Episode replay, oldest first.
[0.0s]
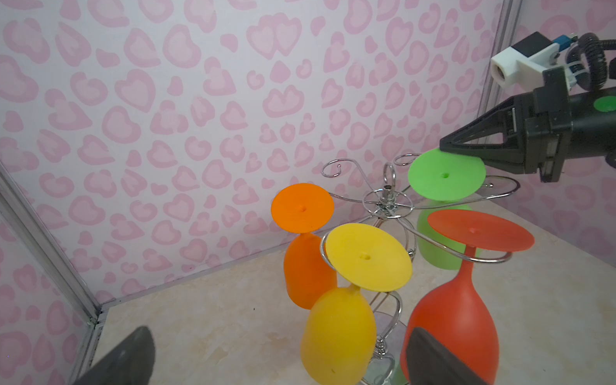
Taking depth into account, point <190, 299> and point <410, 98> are 757 mm apart.
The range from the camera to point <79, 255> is 569 mm.
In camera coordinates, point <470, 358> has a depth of 263 mm.
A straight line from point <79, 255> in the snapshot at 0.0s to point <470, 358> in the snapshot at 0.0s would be 768 mm long.
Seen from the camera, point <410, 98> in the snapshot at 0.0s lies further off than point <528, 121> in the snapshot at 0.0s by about 479 mm.
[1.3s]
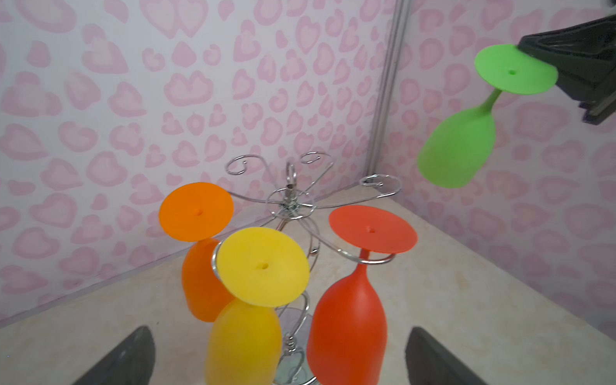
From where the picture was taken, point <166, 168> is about 562 mm away.
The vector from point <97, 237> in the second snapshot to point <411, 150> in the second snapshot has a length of 895 mm.
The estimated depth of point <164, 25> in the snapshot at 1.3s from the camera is 458 mm.
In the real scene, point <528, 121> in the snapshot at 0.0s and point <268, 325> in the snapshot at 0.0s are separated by 525 mm, point to point.
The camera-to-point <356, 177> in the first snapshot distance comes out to 786 mm.
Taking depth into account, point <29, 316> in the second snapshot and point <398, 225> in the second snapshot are 748 mm apart.
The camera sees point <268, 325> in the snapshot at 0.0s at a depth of 555 mm.
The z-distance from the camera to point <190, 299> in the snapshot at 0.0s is 621 mm.
